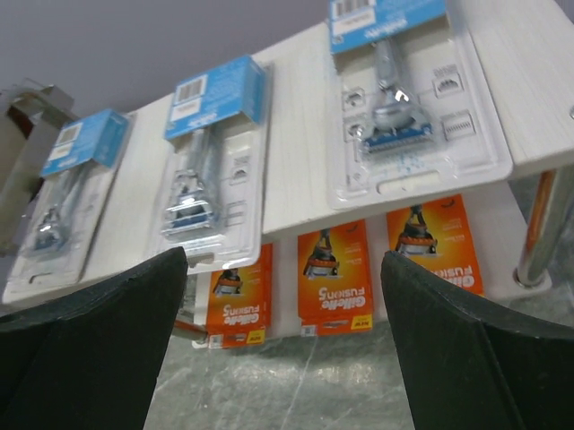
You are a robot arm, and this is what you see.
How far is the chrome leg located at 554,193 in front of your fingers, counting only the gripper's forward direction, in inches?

approx. 3.2 in

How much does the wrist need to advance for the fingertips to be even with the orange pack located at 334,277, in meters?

approx. 0.161 m

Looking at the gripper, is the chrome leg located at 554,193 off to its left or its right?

right

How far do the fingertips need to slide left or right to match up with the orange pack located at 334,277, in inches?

2.3 in right

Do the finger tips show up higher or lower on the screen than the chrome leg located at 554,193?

lower

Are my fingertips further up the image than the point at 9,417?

yes

